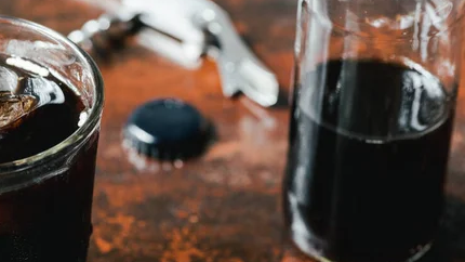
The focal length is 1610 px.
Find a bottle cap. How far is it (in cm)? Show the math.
Pixel: (167, 130)
Edge pixels: (124, 128), (210, 132)
Size in pixels = sqrt((210 - 124)**2 + (132 - 128)**2) = 86 px
Real size ~ 3.4 cm
Depth = focal length * real size / size in pixels = 1610 * 3.4 / 86 = 63.7 cm
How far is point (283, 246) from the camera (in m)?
0.59
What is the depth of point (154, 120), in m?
0.64
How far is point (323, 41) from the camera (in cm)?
55.3
